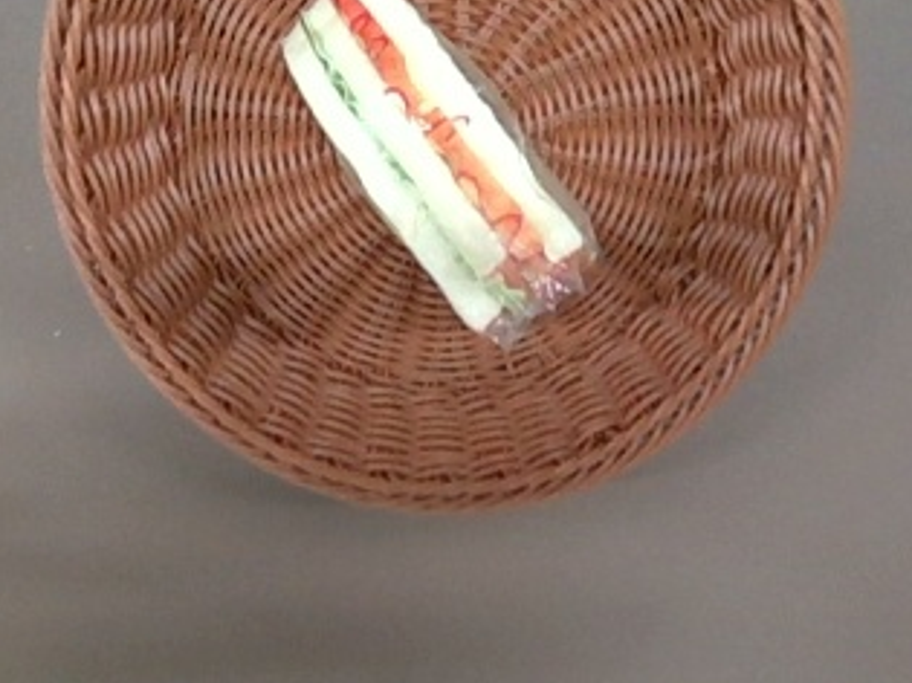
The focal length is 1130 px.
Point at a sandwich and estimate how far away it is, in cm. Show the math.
Position in the image: (432, 154)
Opposite edges: (368, 196), (489, 102)
Size in pixels = √((489 − 368)² + (196 − 102)²) = 153 px
True size ≈ 5.1 cm
Depth = focal length × true size ÷ size in pixels = 1130 × 5.1 ÷ 153 = 37.7 cm
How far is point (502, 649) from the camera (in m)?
0.56
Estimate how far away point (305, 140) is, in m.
0.45
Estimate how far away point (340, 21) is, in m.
0.40
